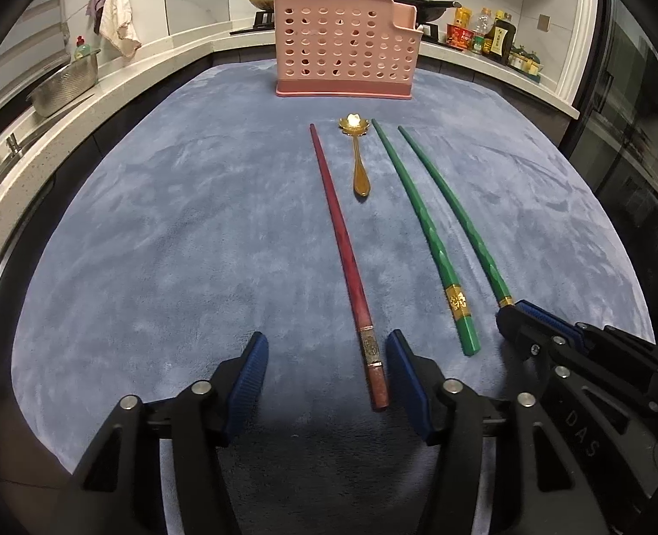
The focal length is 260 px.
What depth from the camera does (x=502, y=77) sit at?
0.537 metres

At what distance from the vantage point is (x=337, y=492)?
0.274 ft

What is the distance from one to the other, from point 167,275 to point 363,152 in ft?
0.587

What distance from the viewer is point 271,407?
10.5 centimetres

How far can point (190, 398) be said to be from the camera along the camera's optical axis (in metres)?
0.067

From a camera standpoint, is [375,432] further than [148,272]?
No

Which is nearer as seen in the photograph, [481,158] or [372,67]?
[481,158]

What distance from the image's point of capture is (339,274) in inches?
5.64

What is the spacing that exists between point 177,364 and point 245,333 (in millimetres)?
41

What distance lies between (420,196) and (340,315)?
0.111 m

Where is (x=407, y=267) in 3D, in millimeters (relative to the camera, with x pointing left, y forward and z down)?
(-45, 148, 0)

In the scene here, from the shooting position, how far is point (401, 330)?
0.416 ft

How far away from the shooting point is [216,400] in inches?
2.76

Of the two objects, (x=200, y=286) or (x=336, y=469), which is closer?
(x=336, y=469)

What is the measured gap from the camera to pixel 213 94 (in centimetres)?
30.2

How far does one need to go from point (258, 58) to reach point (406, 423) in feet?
2.792

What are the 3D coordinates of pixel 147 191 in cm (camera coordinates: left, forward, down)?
(15.5, 18.0, -6.5)
